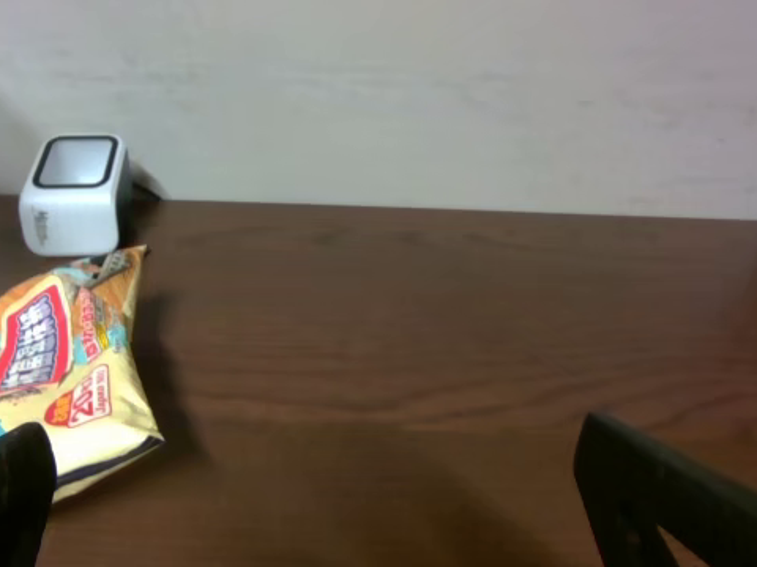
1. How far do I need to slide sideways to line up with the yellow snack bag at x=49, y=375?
left by 5.5 inches
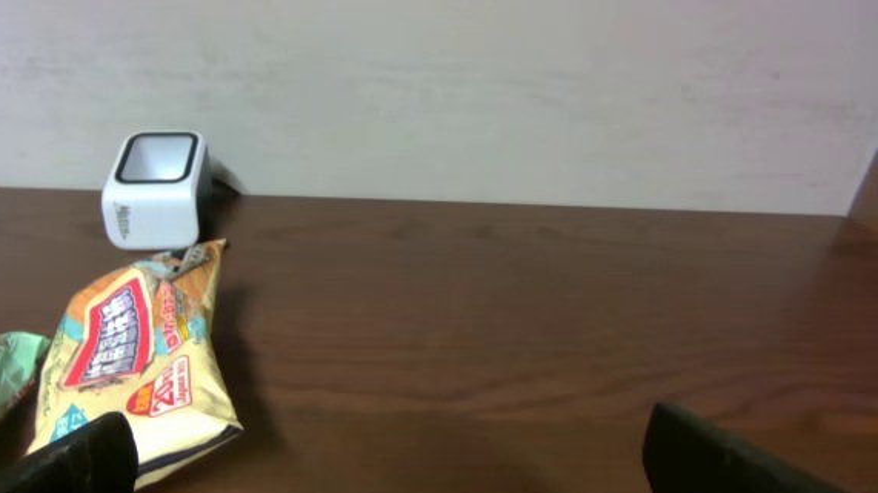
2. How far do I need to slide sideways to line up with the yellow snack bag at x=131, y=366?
left by 5.5 inches
